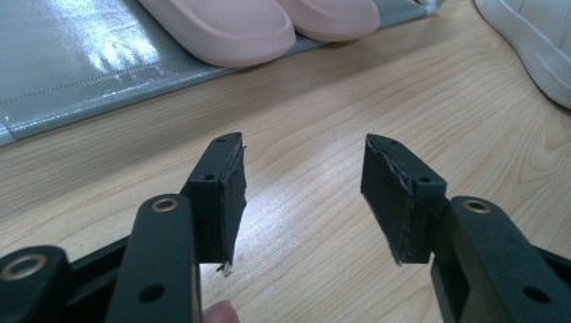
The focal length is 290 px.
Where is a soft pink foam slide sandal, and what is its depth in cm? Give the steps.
Pixel: (236, 32)
Opposite edges: (170, 33), (294, 33)
Span in the image = 294 − 170 = 124 px
Physical span ≈ 9.2 cm
Distance from the camera = focal length × physical span ÷ span in the image = 290 × 9.2 ÷ 124 = 21.5 cm
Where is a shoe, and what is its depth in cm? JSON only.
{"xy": [532, 22], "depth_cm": 35.8}
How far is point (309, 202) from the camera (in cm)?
18.4
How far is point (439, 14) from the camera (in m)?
0.387
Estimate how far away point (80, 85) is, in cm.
18.8
